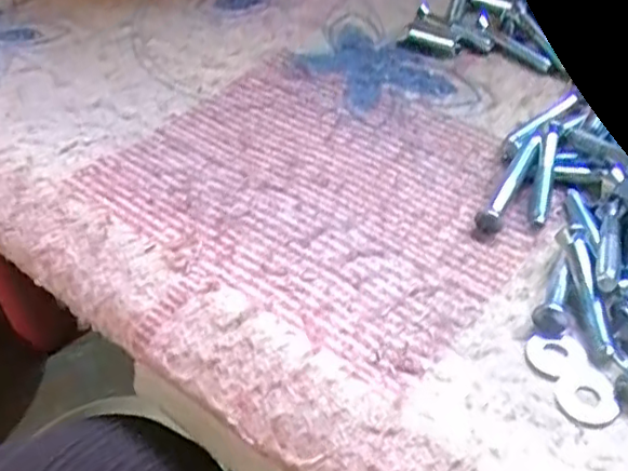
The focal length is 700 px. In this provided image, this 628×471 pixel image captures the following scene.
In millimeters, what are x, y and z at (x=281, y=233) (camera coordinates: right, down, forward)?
(-14, -1, 306)

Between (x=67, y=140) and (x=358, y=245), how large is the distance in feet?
0.528

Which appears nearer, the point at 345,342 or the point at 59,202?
the point at 345,342

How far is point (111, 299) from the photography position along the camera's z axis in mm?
288

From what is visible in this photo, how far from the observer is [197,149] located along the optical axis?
13.93 inches

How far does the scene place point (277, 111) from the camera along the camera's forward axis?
0.376 meters

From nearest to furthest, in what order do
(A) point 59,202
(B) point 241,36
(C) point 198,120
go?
(A) point 59,202
(C) point 198,120
(B) point 241,36

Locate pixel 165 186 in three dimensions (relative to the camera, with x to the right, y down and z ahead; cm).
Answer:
(-7.1, -2.4, 33.2)

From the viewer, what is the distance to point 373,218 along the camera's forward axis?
31.6cm

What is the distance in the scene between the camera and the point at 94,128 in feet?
1.188

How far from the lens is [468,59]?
0.398m

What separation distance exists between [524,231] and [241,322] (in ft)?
0.443

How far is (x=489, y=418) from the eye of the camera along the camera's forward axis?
24.9 centimetres

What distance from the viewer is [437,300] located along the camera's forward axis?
0.933 ft

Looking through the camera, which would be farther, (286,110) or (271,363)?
(286,110)

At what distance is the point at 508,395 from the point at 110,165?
0.212 meters

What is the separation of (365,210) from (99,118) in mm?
152

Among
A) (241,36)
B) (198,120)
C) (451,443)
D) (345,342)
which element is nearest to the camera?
(451,443)

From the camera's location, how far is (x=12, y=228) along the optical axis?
12.62 inches

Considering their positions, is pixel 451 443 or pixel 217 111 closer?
pixel 451 443

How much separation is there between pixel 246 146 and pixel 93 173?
7.7 centimetres

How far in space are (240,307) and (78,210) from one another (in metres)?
0.099

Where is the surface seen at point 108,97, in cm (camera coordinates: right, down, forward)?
(-11.1, -7.5, 37.6)
